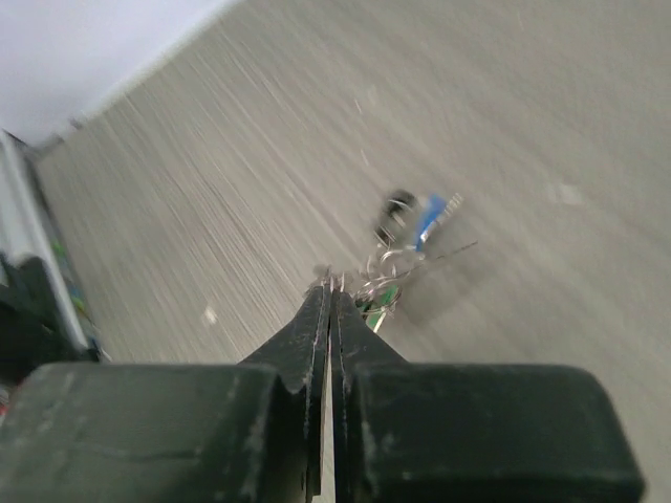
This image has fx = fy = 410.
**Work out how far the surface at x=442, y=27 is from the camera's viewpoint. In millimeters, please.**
Around 381 mm

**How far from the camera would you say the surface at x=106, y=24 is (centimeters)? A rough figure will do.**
Around 49 cm

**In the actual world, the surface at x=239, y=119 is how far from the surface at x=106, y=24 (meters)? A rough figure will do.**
Around 0.24 m

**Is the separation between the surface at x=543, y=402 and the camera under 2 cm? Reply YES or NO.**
NO

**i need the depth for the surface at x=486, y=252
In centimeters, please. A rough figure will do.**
Around 30 cm

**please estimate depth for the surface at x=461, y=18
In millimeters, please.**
Around 378 mm

